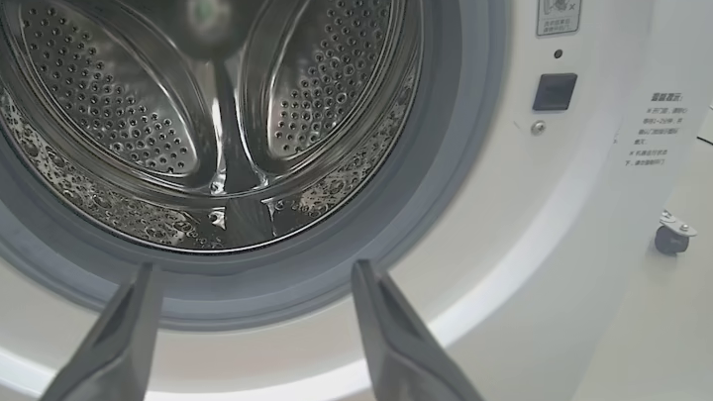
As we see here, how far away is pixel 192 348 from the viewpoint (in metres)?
0.33

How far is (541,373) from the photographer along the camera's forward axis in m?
0.42

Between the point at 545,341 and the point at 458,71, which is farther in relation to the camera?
the point at 545,341

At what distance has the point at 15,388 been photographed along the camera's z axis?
11.86 inches

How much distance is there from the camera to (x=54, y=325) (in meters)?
0.30

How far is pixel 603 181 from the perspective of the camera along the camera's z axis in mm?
342

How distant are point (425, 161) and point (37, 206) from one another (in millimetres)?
250

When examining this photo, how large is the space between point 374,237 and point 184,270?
13.3cm

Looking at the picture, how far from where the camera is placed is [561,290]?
38.1 centimetres

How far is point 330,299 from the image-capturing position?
349mm

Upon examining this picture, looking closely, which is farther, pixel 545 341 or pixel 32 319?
pixel 545 341

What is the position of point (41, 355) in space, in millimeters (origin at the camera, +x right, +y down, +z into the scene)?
(-227, 114, 308)

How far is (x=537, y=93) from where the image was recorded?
1.013 ft

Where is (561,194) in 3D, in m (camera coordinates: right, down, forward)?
(0.128, -0.003, 0.342)

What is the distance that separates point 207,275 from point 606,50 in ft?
0.90

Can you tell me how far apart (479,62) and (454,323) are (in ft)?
0.62

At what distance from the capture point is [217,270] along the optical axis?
32.7cm

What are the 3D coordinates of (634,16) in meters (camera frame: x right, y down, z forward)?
(0.144, -0.097, 0.290)

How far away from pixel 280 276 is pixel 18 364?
7.87 inches

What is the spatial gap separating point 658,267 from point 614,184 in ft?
2.68
